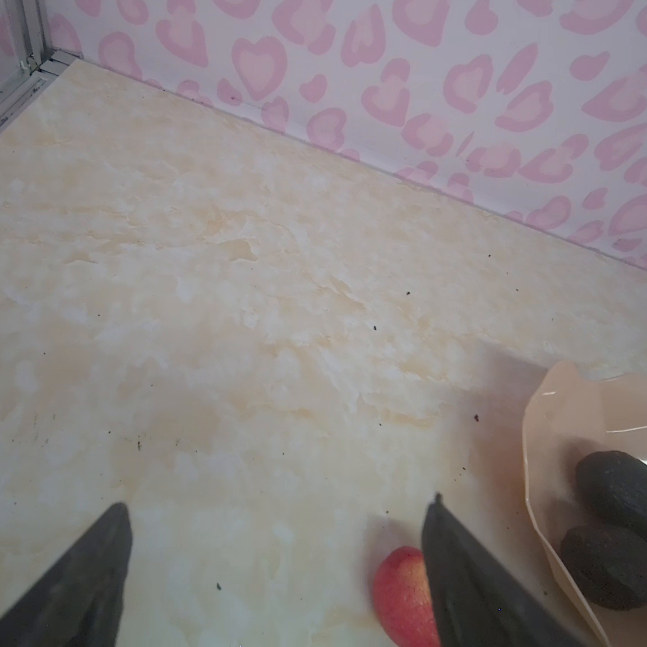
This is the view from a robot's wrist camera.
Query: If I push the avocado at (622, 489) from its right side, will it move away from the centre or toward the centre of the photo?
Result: toward the centre
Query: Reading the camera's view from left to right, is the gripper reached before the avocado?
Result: yes
